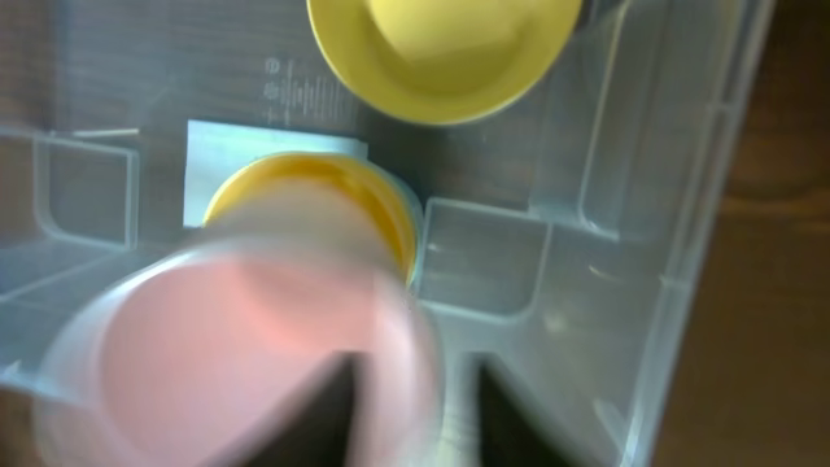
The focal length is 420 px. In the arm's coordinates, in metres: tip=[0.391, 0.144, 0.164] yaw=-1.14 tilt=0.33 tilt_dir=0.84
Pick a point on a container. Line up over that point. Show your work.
Container: pixel (566, 187)
Spot straight below the gripper: (450, 252)
Offset right in the image ≈ 0.068 m
Offset up in the image ≈ 0.041 m
Image right, in the arm's axes = (cos(yaw), sin(yaw)) = (cos(-1.14), sin(-1.14)) = (0.418, -0.909)
Image up, in the arm's axes = (-sin(yaw), cos(yaw)) = (0.909, 0.418)
Move = offset right × image right + offset up × image up = 0.068 × (0.418, -0.909) + 0.041 × (0.909, 0.418) = (0.066, -0.045) m
New position = tip + move = (0.391, 0.144) + (0.066, -0.045) = (0.457, 0.099) m
Distance to move = √(0.066² + (-0.045)²) = 0.080 m
Already lined up (within 0.02 m)? 0.080 ≥ 0.02, so no
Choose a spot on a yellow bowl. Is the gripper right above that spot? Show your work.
Yellow bowl: pixel (445, 91)
Spot straight below the gripper: (450, 252)
Offset right in the image ≈ -0.003 m
Offset up in the image ≈ 0.093 m
Image right, in the arm's axes = (cos(yaw), sin(yaw)) = (cos(-1.14), sin(-1.14)) = (0.418, -0.909)
Image up, in the arm's axes = (-sin(yaw), cos(yaw)) = (0.909, 0.418)
Move = offset right × image right + offset up × image up = -0.003 × (0.418, -0.909) + 0.093 × (0.909, 0.418) = (0.083, 0.042) m
New position = tip + move = (0.391, 0.144) + (0.083, 0.042) = (0.474, 0.186) m
Distance to move = √(0.083² + 0.042²) = 0.093 m
Lined up (within 0.02 m)? 0.093 ≥ 0.02, so no
